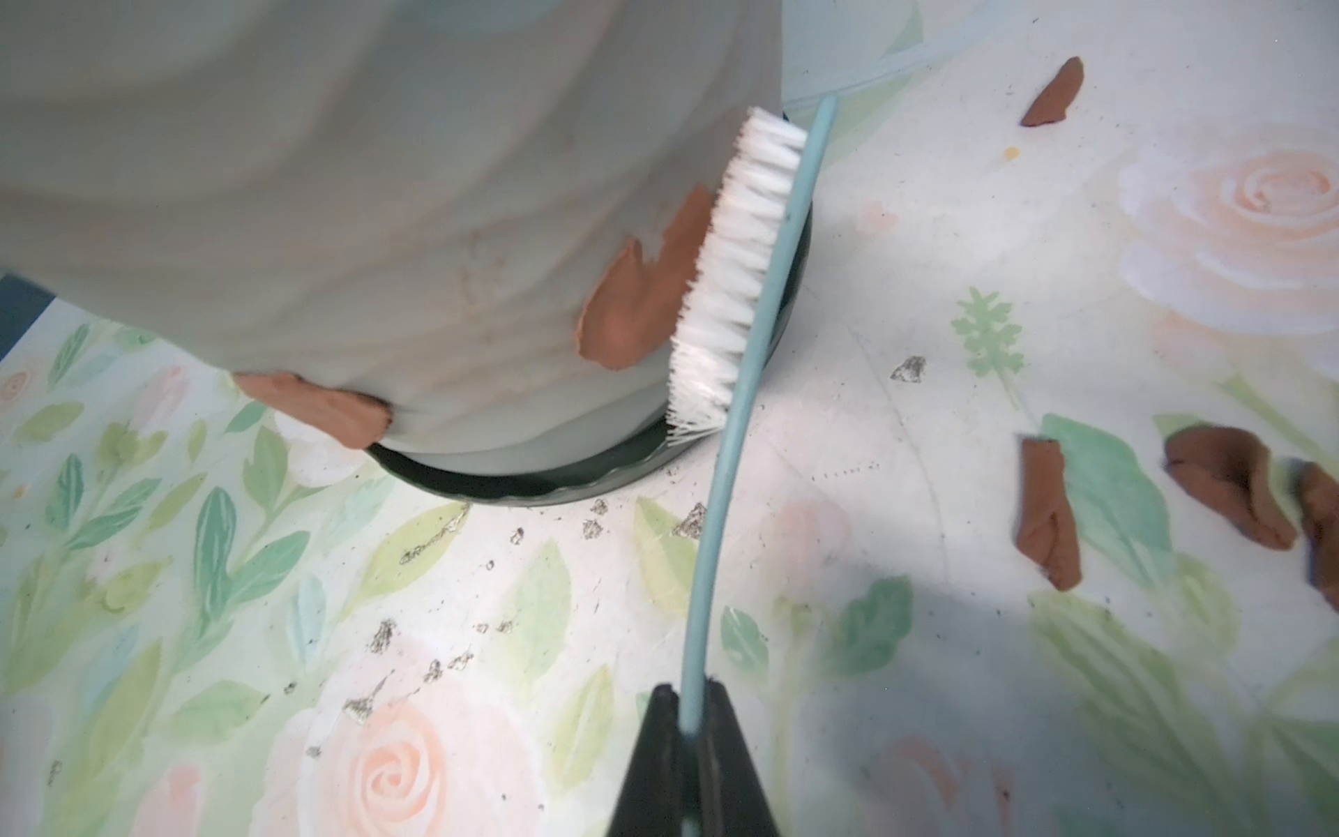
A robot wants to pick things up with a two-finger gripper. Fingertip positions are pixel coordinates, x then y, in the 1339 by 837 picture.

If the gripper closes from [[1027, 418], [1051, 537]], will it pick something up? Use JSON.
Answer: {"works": false, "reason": "finger_hits_object"}

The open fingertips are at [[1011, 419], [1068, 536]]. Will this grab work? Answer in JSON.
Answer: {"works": false, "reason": "finger_hits_object"}

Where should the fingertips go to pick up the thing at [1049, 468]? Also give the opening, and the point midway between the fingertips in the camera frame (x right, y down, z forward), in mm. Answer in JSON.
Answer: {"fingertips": [[957, 483], [1116, 473]], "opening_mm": 45, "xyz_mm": [115, 14, 149]}

